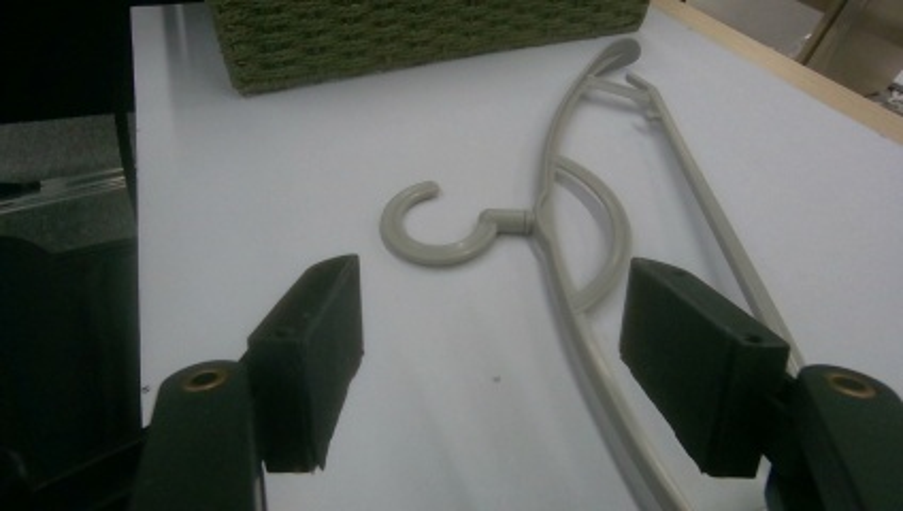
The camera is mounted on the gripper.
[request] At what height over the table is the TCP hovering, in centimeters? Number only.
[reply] 9.9
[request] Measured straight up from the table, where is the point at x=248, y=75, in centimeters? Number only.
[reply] 1.7
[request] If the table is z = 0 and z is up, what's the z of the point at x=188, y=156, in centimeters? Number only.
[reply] 0.0
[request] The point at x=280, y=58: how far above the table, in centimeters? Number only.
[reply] 2.6
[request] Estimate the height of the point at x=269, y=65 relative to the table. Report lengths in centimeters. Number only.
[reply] 2.1
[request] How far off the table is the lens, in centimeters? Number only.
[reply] 18.8
